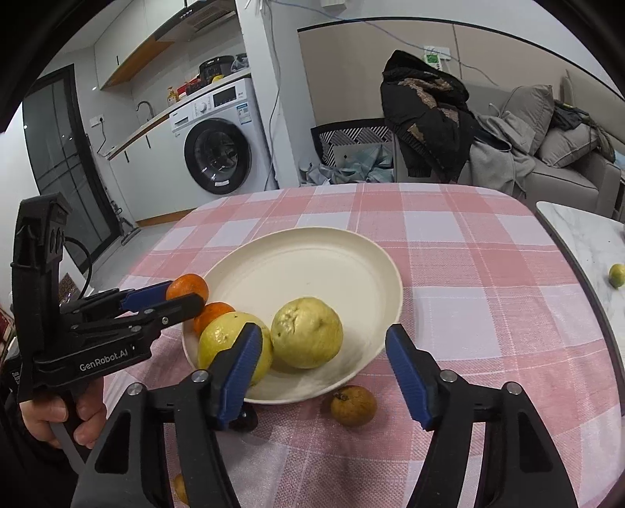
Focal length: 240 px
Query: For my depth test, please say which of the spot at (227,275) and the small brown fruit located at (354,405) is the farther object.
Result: the spot at (227,275)
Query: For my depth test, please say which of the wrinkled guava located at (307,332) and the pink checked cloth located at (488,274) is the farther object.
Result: the pink checked cloth
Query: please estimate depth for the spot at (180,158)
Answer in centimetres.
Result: approx. 131.2cm
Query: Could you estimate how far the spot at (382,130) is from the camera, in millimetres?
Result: approx. 1393mm
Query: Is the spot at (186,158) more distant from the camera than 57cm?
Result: yes
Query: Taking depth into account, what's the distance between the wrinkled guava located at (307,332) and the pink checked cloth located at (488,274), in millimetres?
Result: approx. 193mm
